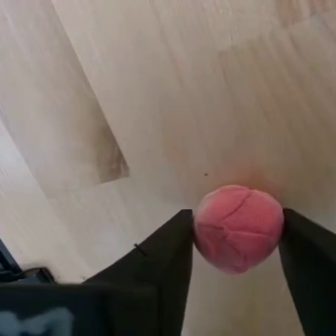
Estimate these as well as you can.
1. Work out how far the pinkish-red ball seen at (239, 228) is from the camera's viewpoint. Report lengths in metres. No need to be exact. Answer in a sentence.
The camera is separated from the pinkish-red ball seen at (239, 228) by 0.09 m.
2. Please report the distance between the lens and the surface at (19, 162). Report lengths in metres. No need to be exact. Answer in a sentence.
The camera is separated from the surface at (19, 162) by 0.14 m.
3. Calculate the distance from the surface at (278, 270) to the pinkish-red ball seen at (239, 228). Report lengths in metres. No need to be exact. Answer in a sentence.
The real-world distance between the surface at (278, 270) and the pinkish-red ball seen at (239, 228) is approximately 0.04 m.
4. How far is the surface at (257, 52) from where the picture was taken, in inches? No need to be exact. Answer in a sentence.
Along the camera's viewing axis, the surface at (257, 52) is 3 in out.
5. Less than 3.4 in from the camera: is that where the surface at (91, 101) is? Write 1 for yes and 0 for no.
0
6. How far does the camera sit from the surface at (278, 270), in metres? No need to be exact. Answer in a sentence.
Relative to the camera, the surface at (278, 270) sits at a depth of 0.12 m.
